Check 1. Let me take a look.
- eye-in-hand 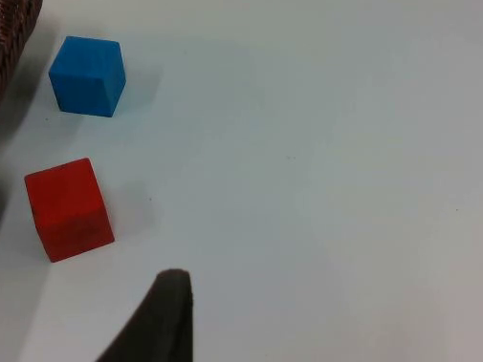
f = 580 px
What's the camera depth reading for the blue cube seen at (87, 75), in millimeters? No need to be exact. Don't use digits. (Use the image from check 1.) four hundred eighty-nine millimetres
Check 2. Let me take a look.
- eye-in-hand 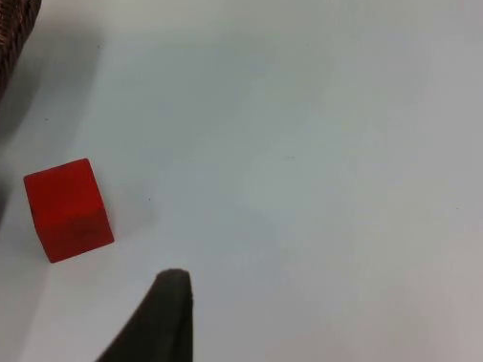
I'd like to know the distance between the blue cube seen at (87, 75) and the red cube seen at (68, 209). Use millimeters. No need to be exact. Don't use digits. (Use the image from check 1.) one hundred thirty-six millimetres
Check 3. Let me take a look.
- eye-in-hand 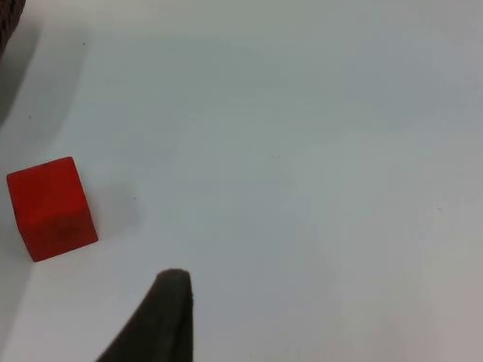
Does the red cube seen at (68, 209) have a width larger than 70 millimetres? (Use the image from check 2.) no
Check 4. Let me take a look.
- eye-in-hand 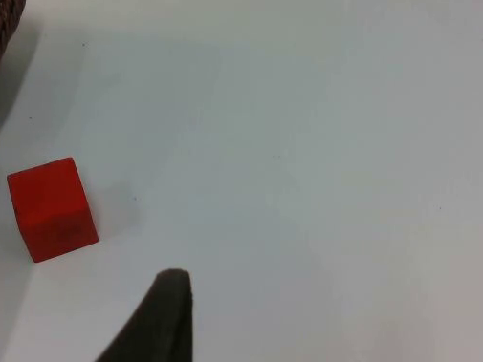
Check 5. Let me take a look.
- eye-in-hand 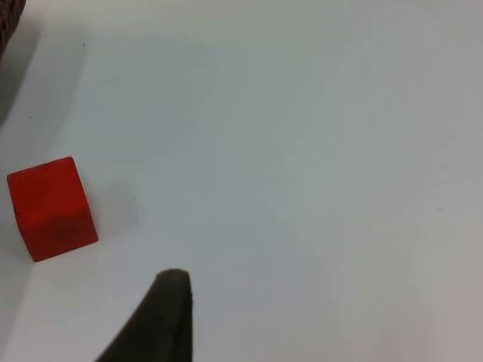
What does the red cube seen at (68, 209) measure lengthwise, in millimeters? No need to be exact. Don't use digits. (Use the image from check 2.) sixty-seven millimetres
